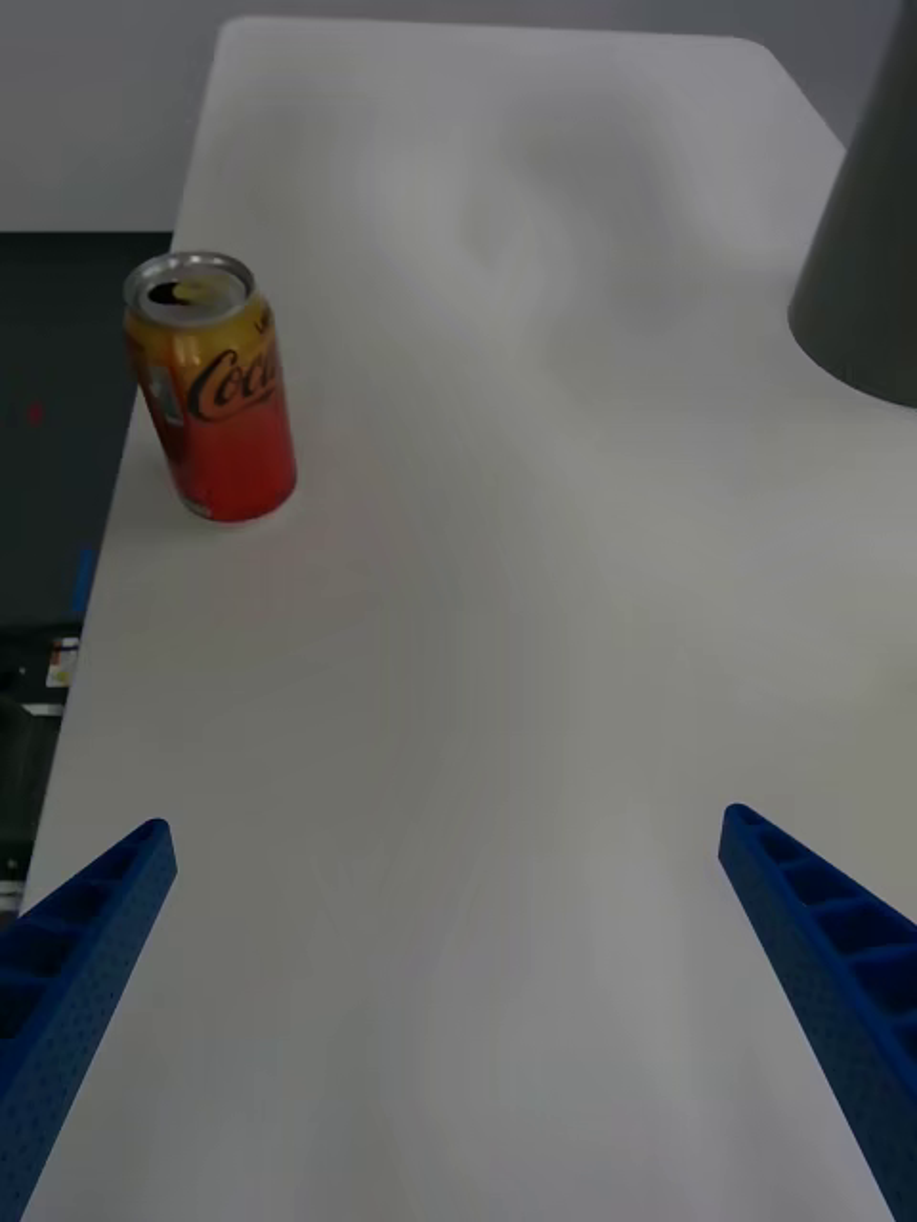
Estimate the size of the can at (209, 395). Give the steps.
Real size ≈ 12.5 cm
Edges: (189, 255), (229, 523)
Size in the image = √((229 - 189)² + (523 - 255)²) = 271 px
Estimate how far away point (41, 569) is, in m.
1.298
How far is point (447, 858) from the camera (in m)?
0.304
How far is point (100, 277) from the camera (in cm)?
175.1
